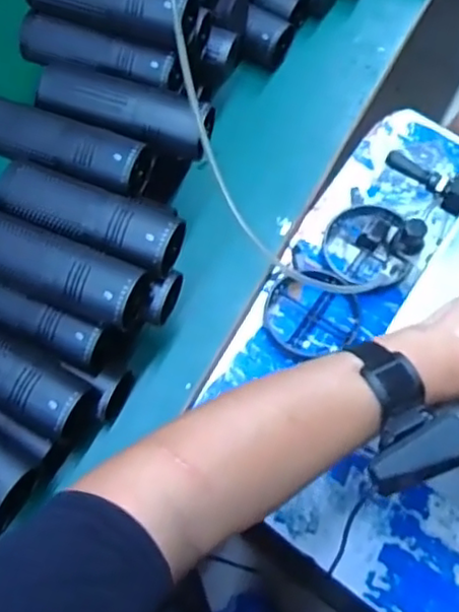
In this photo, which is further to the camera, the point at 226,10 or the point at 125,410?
the point at 226,10

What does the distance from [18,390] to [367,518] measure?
338 millimetres

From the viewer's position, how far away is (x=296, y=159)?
759 millimetres

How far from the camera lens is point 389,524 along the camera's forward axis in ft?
2.020

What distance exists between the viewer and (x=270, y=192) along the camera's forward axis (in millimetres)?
733

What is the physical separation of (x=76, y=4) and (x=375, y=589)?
59.9 centimetres

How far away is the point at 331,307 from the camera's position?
0.701m

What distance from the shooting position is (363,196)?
761mm

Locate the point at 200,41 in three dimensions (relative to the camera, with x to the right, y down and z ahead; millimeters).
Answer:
(-30, -271, 656)

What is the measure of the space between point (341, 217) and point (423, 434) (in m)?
0.335

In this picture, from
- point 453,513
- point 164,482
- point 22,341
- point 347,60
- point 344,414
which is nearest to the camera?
point 164,482

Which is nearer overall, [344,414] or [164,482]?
[164,482]

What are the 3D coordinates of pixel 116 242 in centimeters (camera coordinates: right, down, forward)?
(-9.5, -5.4, 54.2)

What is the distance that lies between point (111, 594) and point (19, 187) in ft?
1.167

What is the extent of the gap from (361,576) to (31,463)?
1.017 feet

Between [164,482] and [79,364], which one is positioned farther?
[79,364]

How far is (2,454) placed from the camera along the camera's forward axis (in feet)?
1.697

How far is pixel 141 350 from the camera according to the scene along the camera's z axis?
2.142 ft

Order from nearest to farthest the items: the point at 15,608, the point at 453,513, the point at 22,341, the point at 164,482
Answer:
the point at 15,608
the point at 164,482
the point at 22,341
the point at 453,513

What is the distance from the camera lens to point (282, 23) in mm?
782

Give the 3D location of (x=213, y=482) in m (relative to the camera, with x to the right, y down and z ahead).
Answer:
(-0.010, 0.105, 0.389)

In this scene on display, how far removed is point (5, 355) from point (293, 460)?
266 millimetres

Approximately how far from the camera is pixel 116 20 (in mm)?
592
